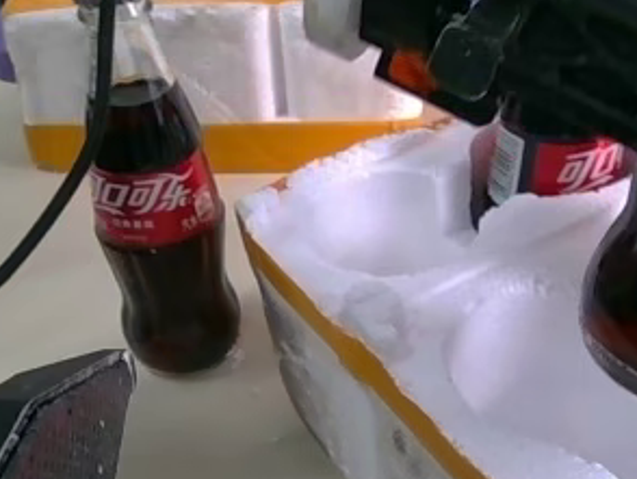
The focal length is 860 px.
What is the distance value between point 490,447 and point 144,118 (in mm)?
181

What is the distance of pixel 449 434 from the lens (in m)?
0.223

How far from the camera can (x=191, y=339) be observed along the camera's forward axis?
38.1 centimetres

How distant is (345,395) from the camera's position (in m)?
0.284

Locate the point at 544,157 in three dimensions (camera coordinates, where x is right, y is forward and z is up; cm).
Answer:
(8.3, 32.0, 2.9)

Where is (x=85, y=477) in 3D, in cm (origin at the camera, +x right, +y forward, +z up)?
(-2.3, 8.2, -2.4)

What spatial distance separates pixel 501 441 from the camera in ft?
0.732

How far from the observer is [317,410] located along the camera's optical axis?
0.329 m

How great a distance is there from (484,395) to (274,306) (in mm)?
94

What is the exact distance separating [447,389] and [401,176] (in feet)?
0.398

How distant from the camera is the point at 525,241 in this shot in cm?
29.2

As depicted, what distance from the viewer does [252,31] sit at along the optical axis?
1.589 ft

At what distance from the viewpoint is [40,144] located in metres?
0.541

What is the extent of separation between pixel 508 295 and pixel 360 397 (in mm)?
57

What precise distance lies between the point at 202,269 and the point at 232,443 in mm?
75

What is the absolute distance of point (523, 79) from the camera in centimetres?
15.5

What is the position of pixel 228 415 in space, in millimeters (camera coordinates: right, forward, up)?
(-39, 370, -77)

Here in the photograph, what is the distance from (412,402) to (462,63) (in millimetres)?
111
